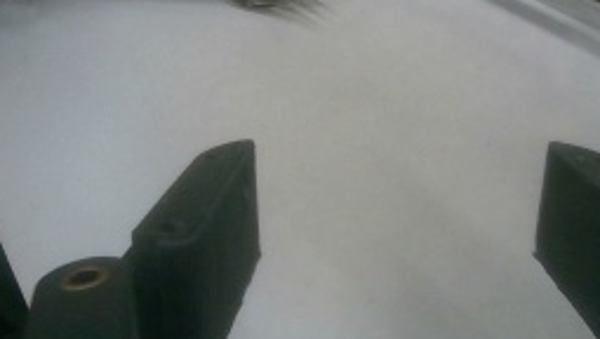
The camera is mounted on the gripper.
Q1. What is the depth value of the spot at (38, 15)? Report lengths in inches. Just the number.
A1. 11.7

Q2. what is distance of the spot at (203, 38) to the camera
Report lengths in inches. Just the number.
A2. 9.9

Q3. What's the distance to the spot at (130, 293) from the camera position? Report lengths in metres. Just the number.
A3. 0.065

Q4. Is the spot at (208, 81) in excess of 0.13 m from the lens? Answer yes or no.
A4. Yes

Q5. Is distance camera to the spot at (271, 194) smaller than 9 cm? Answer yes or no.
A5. No

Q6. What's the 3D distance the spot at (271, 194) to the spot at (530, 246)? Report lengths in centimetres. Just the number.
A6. 9.2

